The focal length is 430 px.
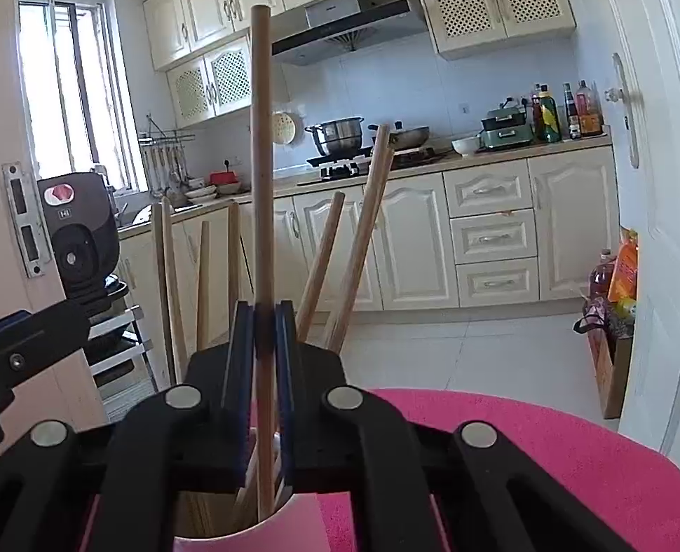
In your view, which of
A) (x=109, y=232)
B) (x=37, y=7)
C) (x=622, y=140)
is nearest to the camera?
(x=109, y=232)

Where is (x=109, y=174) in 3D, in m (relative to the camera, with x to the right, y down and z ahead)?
(-1.468, -0.621, 2.431)

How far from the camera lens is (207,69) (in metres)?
2.533

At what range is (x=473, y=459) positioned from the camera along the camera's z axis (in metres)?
0.071

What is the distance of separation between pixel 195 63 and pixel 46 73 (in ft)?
3.364

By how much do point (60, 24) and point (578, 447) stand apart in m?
3.115

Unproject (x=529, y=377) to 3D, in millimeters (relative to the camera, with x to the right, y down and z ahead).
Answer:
(738, 409, 1535)

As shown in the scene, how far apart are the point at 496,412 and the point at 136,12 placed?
10.545 feet

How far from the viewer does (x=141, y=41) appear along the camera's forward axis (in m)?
2.449

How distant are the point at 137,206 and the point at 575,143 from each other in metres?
2.446

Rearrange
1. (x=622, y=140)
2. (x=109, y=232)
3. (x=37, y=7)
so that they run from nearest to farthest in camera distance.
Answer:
1. (x=109, y=232)
2. (x=622, y=140)
3. (x=37, y=7)

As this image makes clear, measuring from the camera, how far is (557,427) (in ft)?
0.974

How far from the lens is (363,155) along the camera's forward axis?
228.9cm

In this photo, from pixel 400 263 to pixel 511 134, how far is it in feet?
2.761

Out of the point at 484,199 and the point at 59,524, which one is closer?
the point at 59,524

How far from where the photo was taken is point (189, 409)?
0.078m

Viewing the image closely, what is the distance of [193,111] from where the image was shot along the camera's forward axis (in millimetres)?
2710

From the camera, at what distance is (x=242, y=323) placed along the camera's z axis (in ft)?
0.369

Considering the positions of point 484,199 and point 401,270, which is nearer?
point 484,199

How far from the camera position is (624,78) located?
712 mm

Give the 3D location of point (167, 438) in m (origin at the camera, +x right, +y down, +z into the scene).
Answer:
(-0.029, 0.030, 0.069)

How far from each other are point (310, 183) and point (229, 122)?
1060 mm
